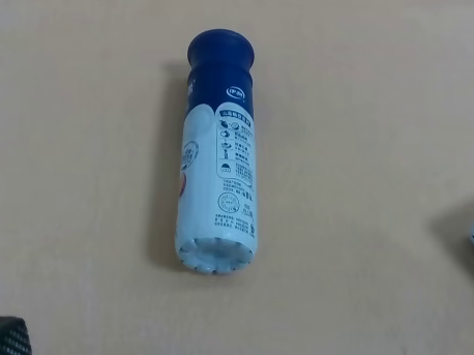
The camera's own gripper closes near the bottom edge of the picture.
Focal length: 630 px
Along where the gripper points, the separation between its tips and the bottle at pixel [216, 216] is 0.23 meters.
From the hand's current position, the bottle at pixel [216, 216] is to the left.
